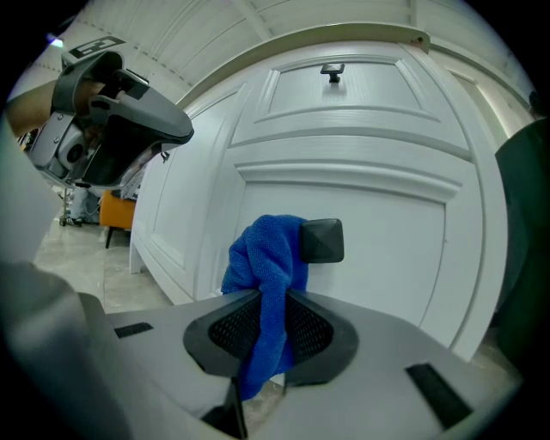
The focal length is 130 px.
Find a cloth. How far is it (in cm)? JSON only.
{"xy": [268, 257], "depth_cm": 9.8}
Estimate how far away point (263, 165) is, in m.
0.13
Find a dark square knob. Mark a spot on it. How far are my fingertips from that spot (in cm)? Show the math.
Where the fingertips would meet: at (266, 286), depth ≈ 10.7 cm
Dark square knob: at (323, 241), depth ≈ 8.3 cm
Ahead = object depth - fingertip depth = 8.3 - 10.7 = -2.4 cm
Right of the fingertips ≈ 4.0 cm
Down from the fingertips ≈ -4.3 cm
Total distance = √(ahead² + right² + down²) = √((-2.4)² + 4.0² + (-4.3)²) = 6.3 cm
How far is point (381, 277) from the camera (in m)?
0.08
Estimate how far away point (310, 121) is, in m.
0.11
